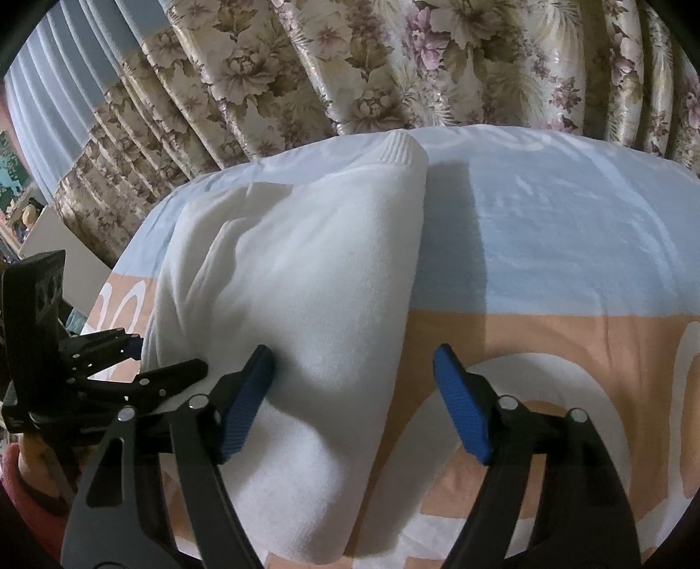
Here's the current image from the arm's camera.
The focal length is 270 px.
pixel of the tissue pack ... no tissue pack in this image
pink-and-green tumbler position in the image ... no pink-and-green tumbler visible
